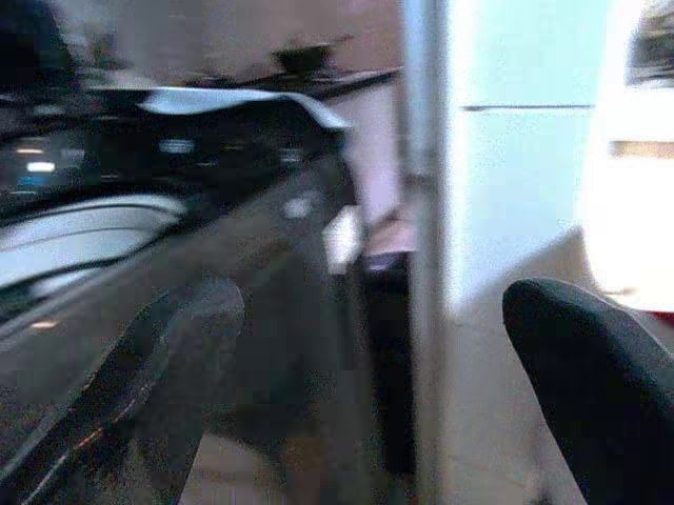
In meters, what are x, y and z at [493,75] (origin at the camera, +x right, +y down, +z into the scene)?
(0.144, -0.172, 0.395)

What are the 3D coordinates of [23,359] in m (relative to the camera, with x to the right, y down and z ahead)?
(-0.134, 0.043, 0.180)

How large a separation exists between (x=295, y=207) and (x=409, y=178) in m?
0.192

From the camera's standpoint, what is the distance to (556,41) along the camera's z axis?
35.8 cm

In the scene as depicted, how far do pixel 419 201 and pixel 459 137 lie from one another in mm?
86

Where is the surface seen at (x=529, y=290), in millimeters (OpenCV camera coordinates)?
(42, 7, 93)

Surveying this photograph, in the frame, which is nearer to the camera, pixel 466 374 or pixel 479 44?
pixel 479 44

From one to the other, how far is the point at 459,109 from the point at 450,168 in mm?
62

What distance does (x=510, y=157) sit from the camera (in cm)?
42.3

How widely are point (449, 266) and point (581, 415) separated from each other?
46.1 cm

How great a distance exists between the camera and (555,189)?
0.416 metres

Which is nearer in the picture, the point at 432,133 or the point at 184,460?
the point at 184,460

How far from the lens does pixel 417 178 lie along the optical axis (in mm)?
476

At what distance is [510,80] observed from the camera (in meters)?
0.391

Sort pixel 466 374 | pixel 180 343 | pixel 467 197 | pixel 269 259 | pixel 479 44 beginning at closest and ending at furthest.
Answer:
pixel 180 343, pixel 269 259, pixel 479 44, pixel 467 197, pixel 466 374

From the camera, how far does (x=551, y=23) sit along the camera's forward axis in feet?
1.163

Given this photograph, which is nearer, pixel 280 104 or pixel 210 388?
pixel 210 388

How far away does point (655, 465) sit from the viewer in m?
0.060

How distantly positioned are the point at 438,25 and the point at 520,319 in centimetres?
37.9

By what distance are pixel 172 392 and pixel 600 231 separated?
0.441 m

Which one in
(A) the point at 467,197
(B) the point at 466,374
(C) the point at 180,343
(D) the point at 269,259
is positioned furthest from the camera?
(B) the point at 466,374

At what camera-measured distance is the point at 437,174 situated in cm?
46.5

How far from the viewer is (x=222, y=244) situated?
0.268m
